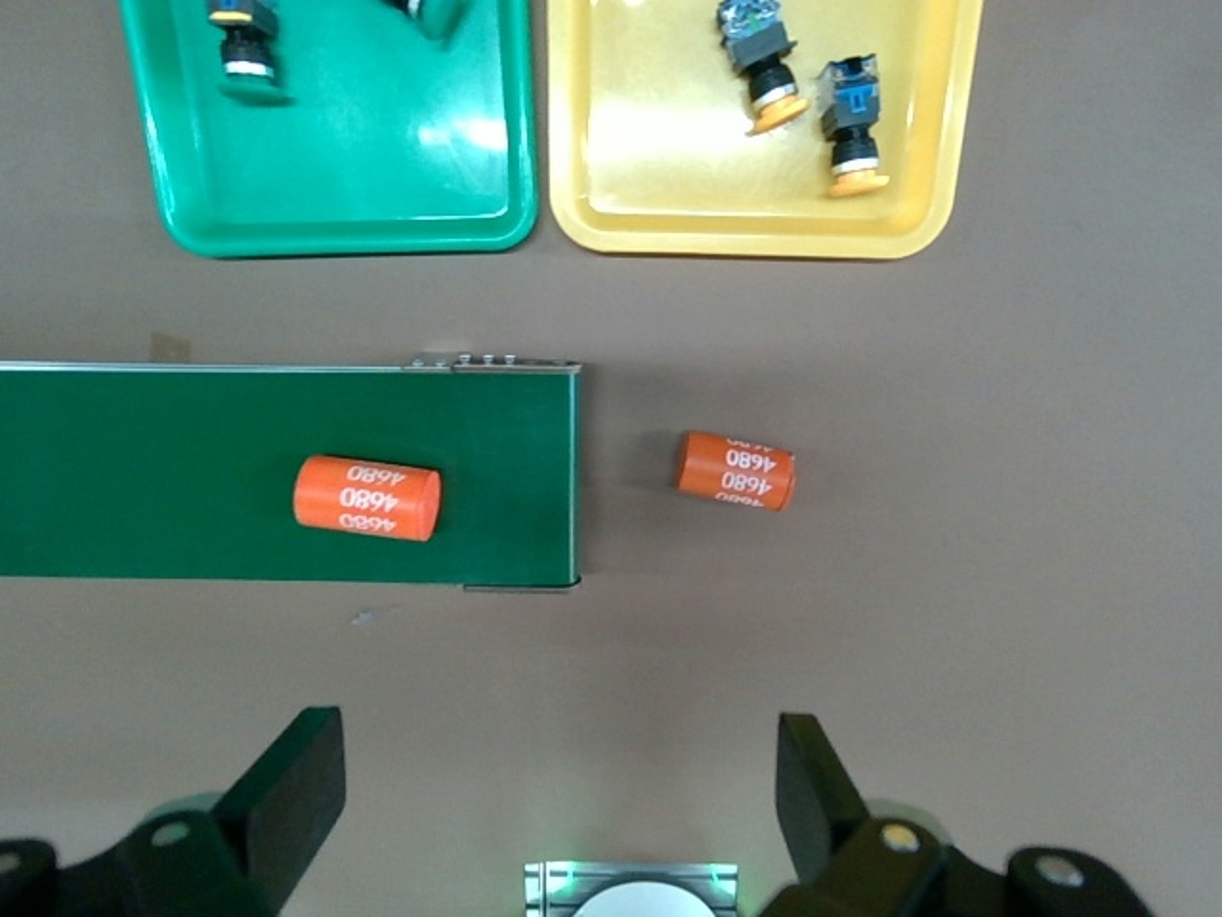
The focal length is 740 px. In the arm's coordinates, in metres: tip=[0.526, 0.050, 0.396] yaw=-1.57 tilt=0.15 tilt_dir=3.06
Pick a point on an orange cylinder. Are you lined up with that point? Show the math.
Orange cylinder: pixel (346, 495)
Going straight down, the gripper lands at: (601, 401)
Offset right in the image: about -0.162 m
Offset up in the image: about -0.042 m
Image right, in the arm's axes = (cos(yaw), sin(yaw)) = (cos(-1.57), sin(-1.57)) = (0.001, -1.000)
Image up, in the arm's axes = (-sin(yaw), cos(yaw)) = (1.000, 0.001)
Move = offset right * image right + offset up * image up = -0.162 * (0.001, -1.000) + (-0.042) * (1.000, 0.001) = (-0.042, 0.162) m
Goal = tip + move = (0.526, 0.050) + (-0.042, 0.162) = (0.484, 0.212) m
Distance to move = sqrt((-0.042)^2 + 0.162^2) = 0.167 m
Lined up (within 0.02 m)? 0.167 >= 0.02, so no
